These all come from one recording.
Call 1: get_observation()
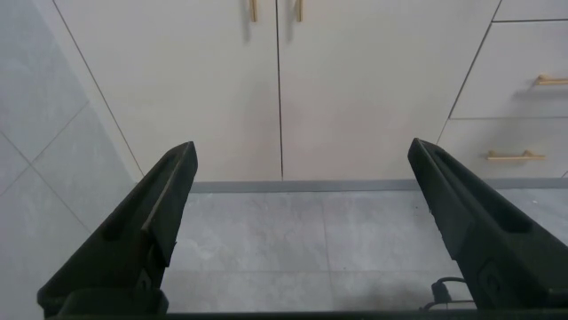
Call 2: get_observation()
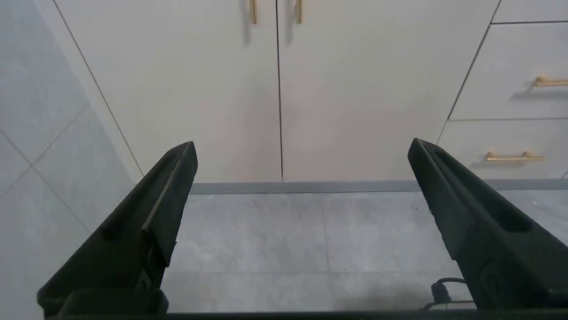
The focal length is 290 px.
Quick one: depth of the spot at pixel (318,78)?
64.0 centimetres.
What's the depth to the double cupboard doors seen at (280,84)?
65.0 centimetres.
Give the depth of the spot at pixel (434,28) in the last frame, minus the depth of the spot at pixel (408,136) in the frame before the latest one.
-20.0 centimetres.
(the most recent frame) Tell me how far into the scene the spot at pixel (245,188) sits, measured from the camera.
97.4 centimetres.
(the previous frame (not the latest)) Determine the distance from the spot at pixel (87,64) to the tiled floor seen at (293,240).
67.7 centimetres.
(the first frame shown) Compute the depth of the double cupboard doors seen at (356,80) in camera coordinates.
64.3 centimetres.
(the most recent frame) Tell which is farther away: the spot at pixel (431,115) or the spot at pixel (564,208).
The spot at pixel (564,208).
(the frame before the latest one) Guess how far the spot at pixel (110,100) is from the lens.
66.5 centimetres.
